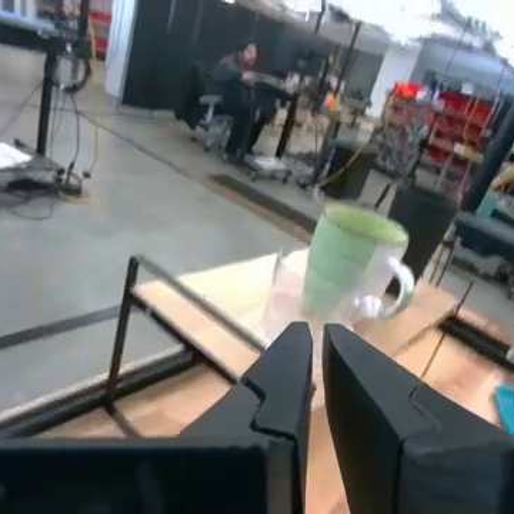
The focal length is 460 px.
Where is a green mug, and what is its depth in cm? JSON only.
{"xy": [359, 244], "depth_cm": 42.9}
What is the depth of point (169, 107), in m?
5.670
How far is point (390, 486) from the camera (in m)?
0.061
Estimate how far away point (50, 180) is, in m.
3.085
